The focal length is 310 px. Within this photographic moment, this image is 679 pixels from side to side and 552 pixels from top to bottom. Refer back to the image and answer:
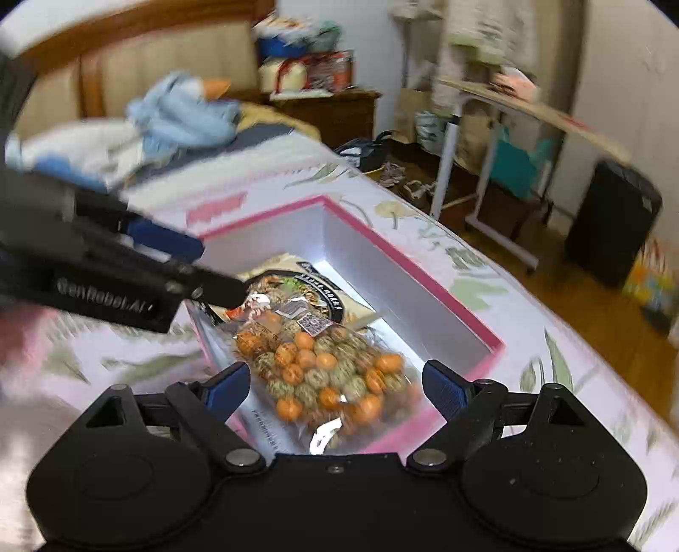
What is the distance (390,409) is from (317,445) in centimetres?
5.5

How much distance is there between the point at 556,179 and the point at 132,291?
67.32 inches

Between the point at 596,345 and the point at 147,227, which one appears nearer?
the point at 147,227

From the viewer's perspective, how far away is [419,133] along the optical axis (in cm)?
149.8

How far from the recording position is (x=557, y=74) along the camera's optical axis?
97.6 cm

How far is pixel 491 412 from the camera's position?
80 millimetres

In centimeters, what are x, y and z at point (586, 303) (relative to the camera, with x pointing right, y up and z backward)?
(105.2, -3.4, -101.9)

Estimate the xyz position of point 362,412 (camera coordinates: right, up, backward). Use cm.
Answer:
(1.8, -7.8, -20.1)

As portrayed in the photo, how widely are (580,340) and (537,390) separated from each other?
0.541 feet

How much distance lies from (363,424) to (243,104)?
1.217 m

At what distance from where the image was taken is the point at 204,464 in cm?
5.3

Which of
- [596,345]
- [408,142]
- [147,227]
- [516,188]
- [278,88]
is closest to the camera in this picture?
[147,227]

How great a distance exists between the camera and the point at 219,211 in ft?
1.936

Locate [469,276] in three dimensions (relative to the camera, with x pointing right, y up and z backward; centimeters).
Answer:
(20.7, 2.9, -45.8)

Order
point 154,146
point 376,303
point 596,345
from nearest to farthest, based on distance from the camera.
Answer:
point 376,303, point 154,146, point 596,345

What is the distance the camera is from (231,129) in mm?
846

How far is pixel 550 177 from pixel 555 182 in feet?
0.449

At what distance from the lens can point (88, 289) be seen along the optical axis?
0.083 m

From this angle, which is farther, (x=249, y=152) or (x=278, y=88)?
(x=278, y=88)

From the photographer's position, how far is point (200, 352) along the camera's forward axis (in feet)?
1.179

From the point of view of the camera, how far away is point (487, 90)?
74.4 centimetres

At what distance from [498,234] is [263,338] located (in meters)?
1.245

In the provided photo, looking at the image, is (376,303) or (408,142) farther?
(408,142)
